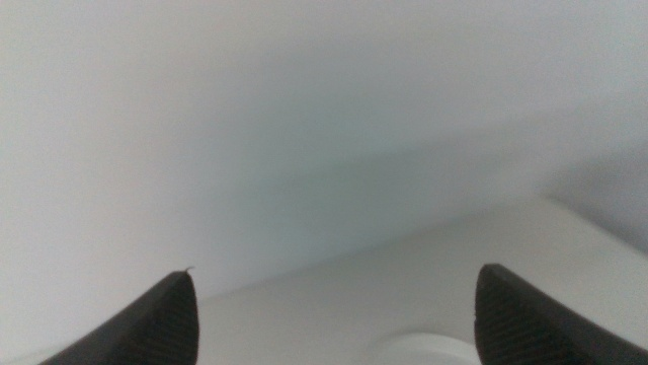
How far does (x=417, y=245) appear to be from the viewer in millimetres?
811

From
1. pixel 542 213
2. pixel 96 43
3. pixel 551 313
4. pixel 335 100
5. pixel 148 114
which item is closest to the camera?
pixel 551 313

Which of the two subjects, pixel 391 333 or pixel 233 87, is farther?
pixel 391 333

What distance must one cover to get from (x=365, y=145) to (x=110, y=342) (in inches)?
24.58

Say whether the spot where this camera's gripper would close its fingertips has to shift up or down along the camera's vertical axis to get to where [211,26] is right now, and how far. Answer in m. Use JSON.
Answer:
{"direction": "up", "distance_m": 0.207}

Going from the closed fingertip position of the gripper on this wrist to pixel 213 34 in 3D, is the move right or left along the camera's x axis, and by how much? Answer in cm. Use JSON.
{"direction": "left", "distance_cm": 13.0}

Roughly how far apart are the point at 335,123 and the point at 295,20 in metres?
0.154

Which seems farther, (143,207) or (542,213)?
(542,213)

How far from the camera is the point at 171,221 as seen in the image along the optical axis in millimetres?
607

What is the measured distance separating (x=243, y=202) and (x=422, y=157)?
306mm

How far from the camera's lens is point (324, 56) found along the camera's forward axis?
597 millimetres

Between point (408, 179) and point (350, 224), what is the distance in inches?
4.82

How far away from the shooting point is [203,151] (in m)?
0.582

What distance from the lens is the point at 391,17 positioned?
24.27 inches

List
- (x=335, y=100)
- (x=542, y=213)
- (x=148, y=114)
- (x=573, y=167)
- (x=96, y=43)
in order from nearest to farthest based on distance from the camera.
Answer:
(x=96, y=43) → (x=148, y=114) → (x=335, y=100) → (x=542, y=213) → (x=573, y=167)

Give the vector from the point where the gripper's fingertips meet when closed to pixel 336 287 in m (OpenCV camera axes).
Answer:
(0.017, 0.136, 0.612)

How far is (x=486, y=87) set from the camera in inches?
29.55

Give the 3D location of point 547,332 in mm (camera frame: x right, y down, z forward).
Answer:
(41, 28, 85)

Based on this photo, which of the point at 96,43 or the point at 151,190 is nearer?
the point at 96,43

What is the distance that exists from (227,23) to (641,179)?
2.831 feet

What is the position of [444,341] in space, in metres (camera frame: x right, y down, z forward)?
(0.166, 0.217, 0.631)

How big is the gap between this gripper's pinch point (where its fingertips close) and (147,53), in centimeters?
46.4

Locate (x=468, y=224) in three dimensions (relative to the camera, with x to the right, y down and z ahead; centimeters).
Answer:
(26.8, 7.8, 85.2)

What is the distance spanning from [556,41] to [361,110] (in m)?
0.377

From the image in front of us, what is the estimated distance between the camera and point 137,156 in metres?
0.547

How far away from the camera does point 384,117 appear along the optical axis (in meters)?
0.686

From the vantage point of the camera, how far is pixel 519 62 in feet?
2.491
